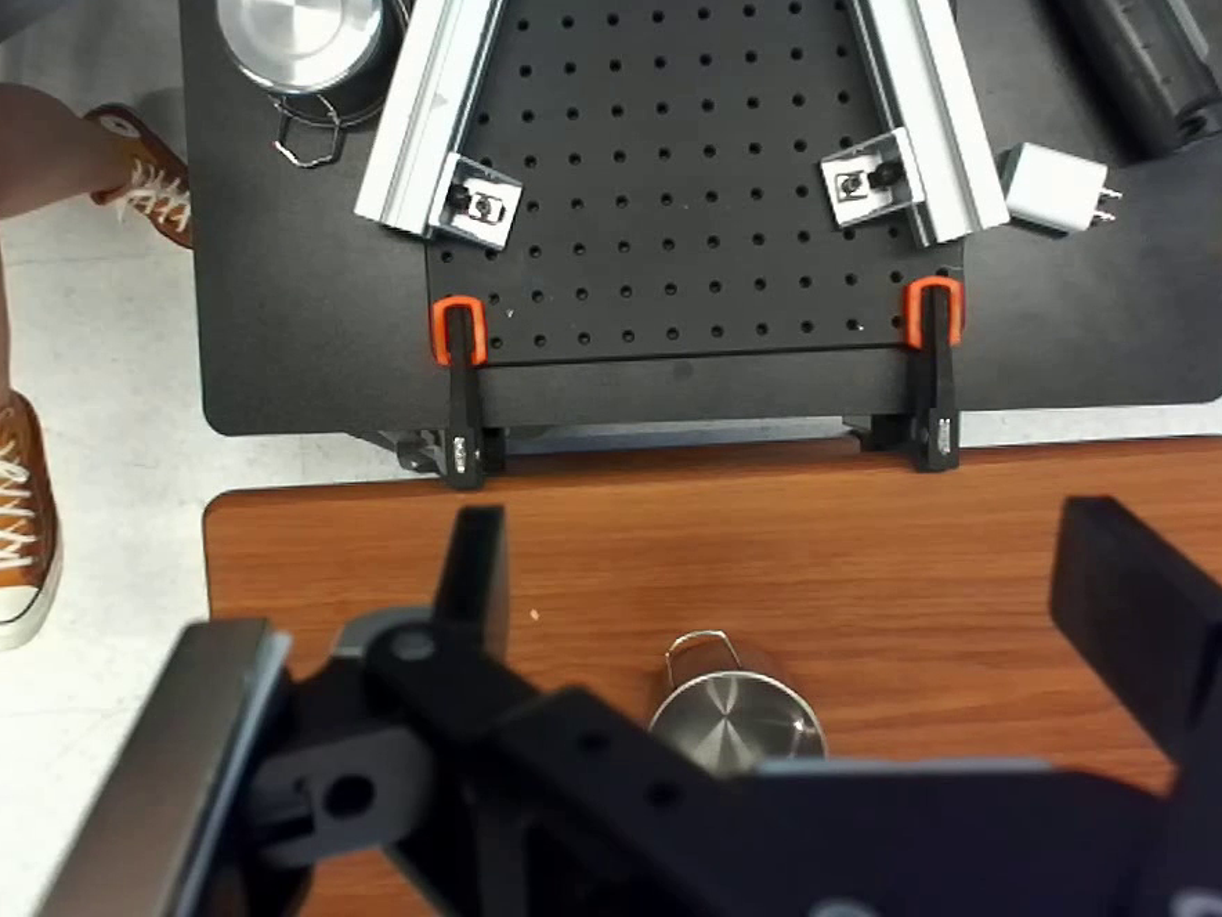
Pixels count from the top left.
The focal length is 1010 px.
Would the white charger make it through a 10 cm-wide passage? Reply YES or NO.
=> YES.
Roughly how far is the white charger near (1059, 186) from the pot near (736, 717) in the actual scene (cm)? Roughly is fine. Just the number.
=> 35
Guess how far the white charger is from the lens. (Unit: cm) Roughly is fine. Just the number.
=> 56
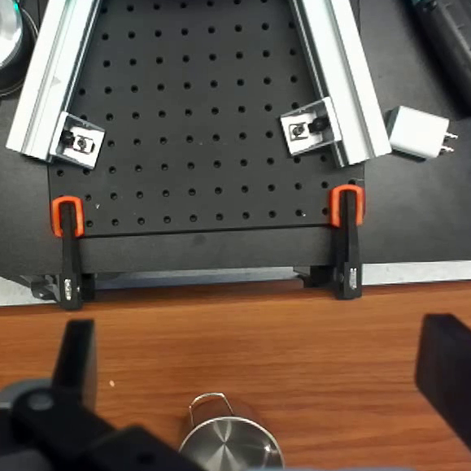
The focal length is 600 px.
Roughly how far is the white charger near (418, 132) from the pot near (227, 446) in the actual scene (cm)? Roughly is fine. Just the number.
=> 35
Guess how far the black base plate is from the lens. (Unit: cm) Roughly is fine. Just the number.
=> 58
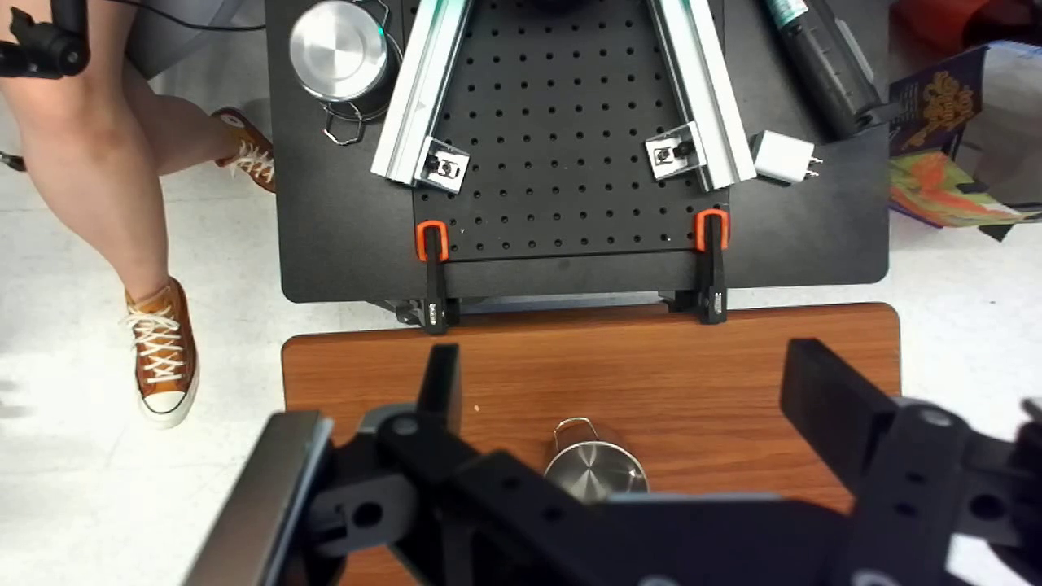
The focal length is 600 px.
Roughly how far is the pot near (594, 471) from the white charger near (784, 157) in the actual scene (cm)? Roughly is fine. Just the number.
=> 35
Guess how far the black perforated platform is from the lens. (Unit: cm) Roughly is fine. Just the number.
=> 58
